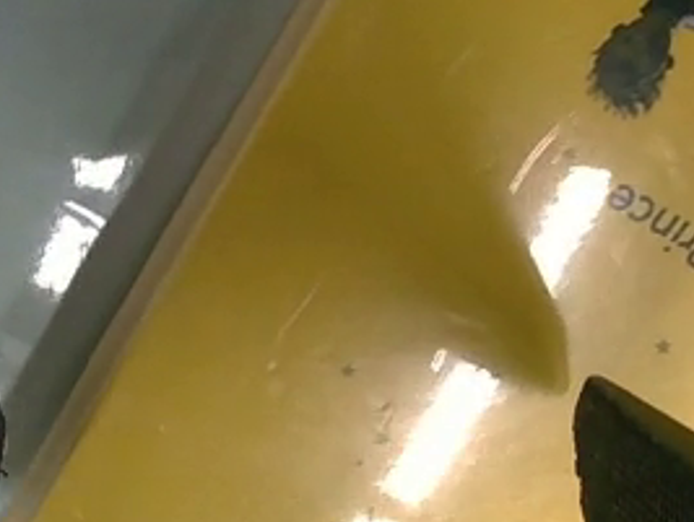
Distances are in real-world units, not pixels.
point column 398, row 79 ↔ point column 76, row 396 distance:
7.0 cm
point column 302, row 235 depth estimate:
14.0 cm
deeper of point column 76, row 396 and point column 417, row 81:
Point column 76, row 396
point column 409, row 240 distance from lens:
14.3 cm
